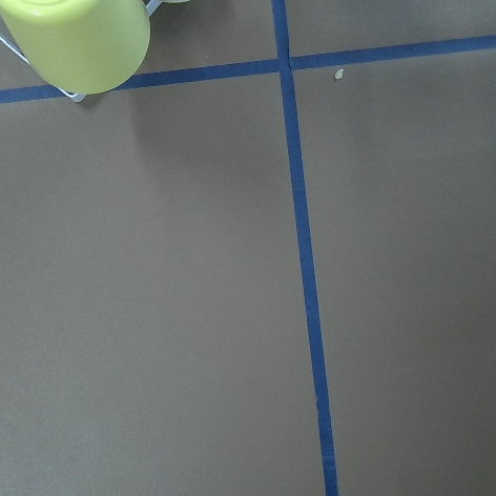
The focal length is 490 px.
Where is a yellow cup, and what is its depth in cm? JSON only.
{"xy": [85, 39], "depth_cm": 22.9}
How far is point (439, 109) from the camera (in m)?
0.37
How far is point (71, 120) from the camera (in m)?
0.36
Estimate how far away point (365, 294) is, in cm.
37.2
